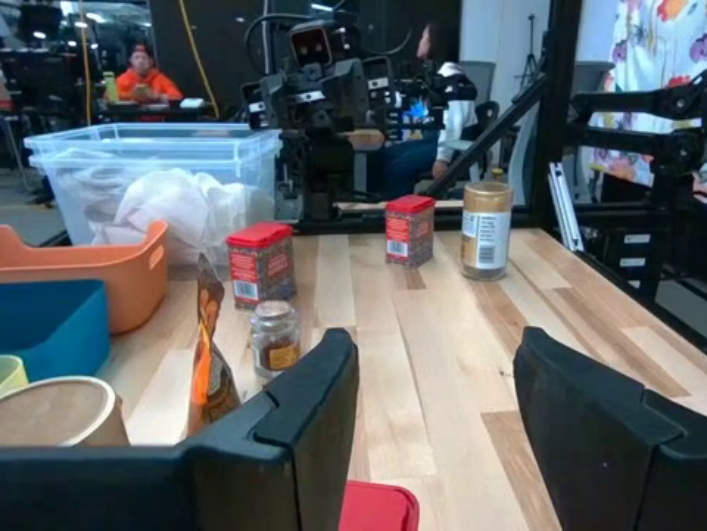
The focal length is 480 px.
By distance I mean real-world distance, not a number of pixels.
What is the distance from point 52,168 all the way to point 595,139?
837 millimetres

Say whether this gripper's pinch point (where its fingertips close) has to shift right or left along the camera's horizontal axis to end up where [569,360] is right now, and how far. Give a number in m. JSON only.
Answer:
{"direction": "right", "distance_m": 0.020}

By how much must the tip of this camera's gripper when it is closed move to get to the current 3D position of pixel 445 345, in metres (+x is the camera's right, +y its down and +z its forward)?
(0.073, 0.059, 0.357)

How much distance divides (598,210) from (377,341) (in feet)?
1.843

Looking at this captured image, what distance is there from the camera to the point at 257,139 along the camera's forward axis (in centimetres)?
62.4

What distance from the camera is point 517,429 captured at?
1.153 feet

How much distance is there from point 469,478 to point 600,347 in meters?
0.227

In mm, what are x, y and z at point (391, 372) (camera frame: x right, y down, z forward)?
(34, 96, 426)

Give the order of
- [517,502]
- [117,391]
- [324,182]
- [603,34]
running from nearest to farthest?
[517,502]
[117,391]
[324,182]
[603,34]

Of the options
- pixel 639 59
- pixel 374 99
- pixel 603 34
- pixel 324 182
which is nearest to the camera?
pixel 374 99

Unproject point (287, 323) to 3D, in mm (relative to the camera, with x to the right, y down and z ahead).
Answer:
(-56, 51, 424)

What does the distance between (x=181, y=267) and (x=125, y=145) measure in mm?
168

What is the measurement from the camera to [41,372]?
0.361 metres

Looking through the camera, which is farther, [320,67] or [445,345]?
[320,67]

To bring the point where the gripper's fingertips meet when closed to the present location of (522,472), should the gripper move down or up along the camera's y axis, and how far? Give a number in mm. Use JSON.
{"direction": "down", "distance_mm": 120}

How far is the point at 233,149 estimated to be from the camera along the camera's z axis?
583 mm

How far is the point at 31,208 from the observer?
4.361 metres

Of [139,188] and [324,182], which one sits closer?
[139,188]

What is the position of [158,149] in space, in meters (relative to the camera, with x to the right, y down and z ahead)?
(-0.235, -0.140, 0.597)

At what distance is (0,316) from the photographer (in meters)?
0.473

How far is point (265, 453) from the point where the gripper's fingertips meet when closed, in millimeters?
60

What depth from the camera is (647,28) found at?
2.388m

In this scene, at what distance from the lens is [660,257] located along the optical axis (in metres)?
0.823

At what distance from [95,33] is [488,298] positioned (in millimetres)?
4330

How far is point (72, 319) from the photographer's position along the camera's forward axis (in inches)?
15.34

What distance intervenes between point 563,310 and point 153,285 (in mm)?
453

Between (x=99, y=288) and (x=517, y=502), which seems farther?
(x=99, y=288)
